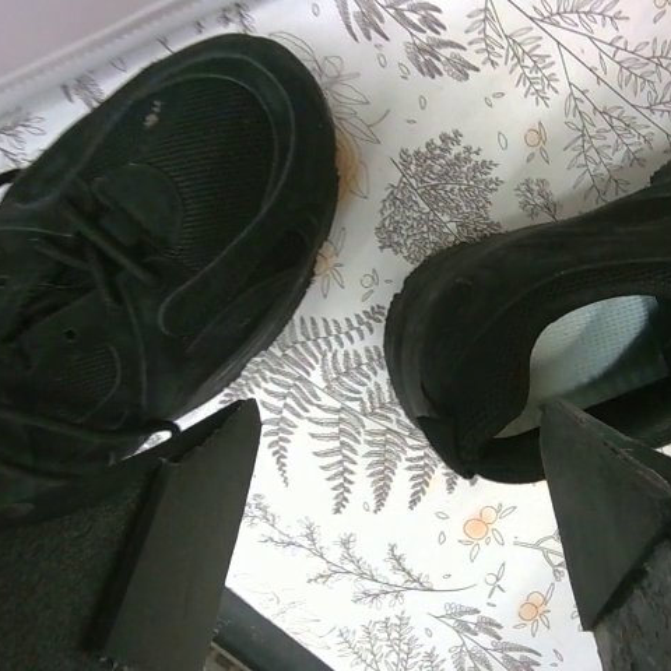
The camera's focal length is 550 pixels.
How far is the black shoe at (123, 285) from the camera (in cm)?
19.6
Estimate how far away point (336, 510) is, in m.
0.272
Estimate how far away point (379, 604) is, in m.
0.282
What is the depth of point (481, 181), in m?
0.250
